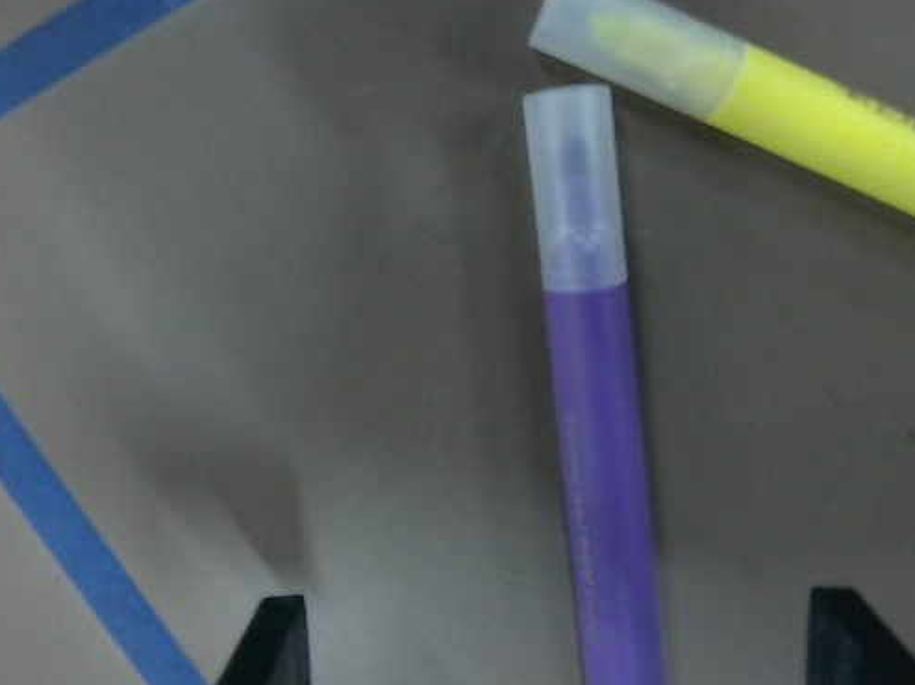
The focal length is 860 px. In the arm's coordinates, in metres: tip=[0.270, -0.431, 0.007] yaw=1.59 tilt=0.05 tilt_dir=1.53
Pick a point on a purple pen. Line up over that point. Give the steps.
Purple pen: at (602, 471)
Spot straight below the gripper: (546, 587)
Offset right in the picture ≈ 0.010 m
Offset up in the picture ≈ 0.027 m
Picture right, in the arm's axes = (cos(yaw), sin(yaw)) = (cos(1.59), sin(1.59)) = (-0.019, 1.000)
Picture up, in the arm's axes = (-sin(yaw), cos(yaw)) = (-1.000, -0.019)
Move = offset right * picture right + offset up * picture up = 0.010 * (-0.019, 1.000) + 0.027 * (-1.000, -0.019) = (-0.027, 0.009) m
Target = tip + move = (0.270, -0.431) + (-0.027, 0.009) = (0.243, -0.422) m
Distance to move = sqrt((-0.027)^2 + 0.009^2) = 0.028 m
Lined up already (within 0.02 m)? 0.028 >= 0.02, so no
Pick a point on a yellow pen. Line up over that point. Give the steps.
Yellow pen: at (854, 136)
Spot straight below the gripper: (546, 587)
Offset right in the picture ≈ 0.054 m
Offset up in the picture ≈ 0.087 m
Picture right, in the arm's axes = (cos(yaw), sin(yaw)) = (cos(1.59), sin(1.59)) = (-0.019, 1.000)
Picture up, in the arm's axes = (-sin(yaw), cos(yaw)) = (-1.000, -0.019)
Move = offset right * picture right + offset up * picture up = 0.054 * (-0.019, 1.000) + 0.087 * (-1.000, -0.019) = (-0.088, 0.052) m
Target = tip + move = (0.270, -0.431) + (-0.088, 0.052) = (0.182, -0.379) m
Distance to move = sqrt((-0.088)^2 + 0.052^2) = 0.102 m
Lined up already (within 0.02 m)? 0.102 >= 0.02, so no
